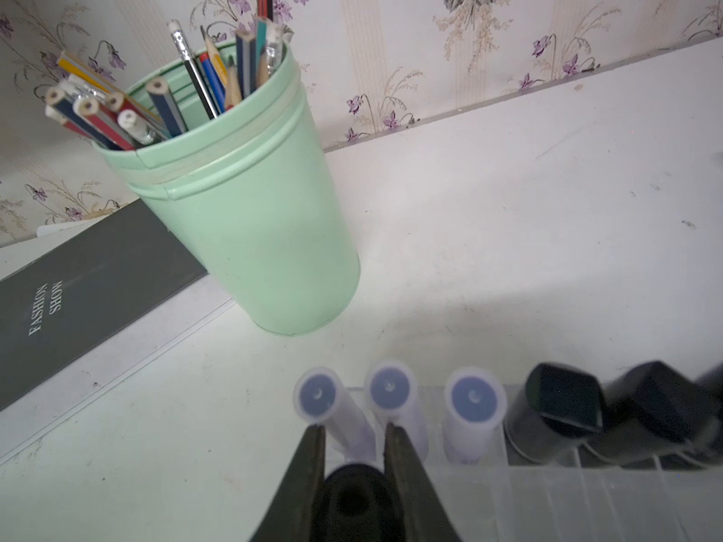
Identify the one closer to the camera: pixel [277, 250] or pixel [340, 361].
pixel [277, 250]
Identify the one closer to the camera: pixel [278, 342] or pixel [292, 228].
pixel [292, 228]
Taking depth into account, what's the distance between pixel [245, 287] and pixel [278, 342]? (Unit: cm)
approx. 6.5 cm
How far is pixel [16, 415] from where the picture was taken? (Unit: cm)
approx. 20.9 cm
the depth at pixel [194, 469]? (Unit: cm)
approx. 19.6 cm
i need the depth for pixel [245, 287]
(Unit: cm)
approx. 18.9 cm
